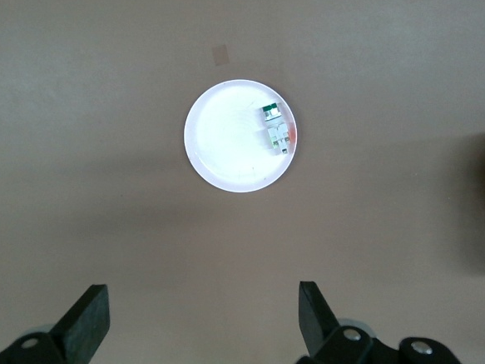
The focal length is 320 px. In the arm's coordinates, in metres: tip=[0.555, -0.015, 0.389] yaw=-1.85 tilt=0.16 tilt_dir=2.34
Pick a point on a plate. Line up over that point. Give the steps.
Plate: at (228, 145)
Spot straight below the gripper: (239, 152)
Error right in the image: about -0.018 m
Error up in the image: about 0.012 m
Image right, in the arm's axes = (cos(yaw), sin(yaw)) = (cos(-1.85), sin(-1.85)) = (-0.276, -0.961)
Image up, in the arm's axes = (-sin(yaw), cos(yaw)) = (0.961, -0.276)
Move = error right * image right + error up * image up = -0.018 * (-0.276, -0.961) + 0.012 * (0.961, -0.276) = (0.017, 0.014) m
Target = tip + move = (0.555, -0.015) + (0.017, 0.014) = (0.572, -0.001) m
Length of the move = sqrt(0.017^2 + 0.014^2) = 0.022 m
Lined up to begin with (within 0.02 m)? 0.022 >= 0.02, so no
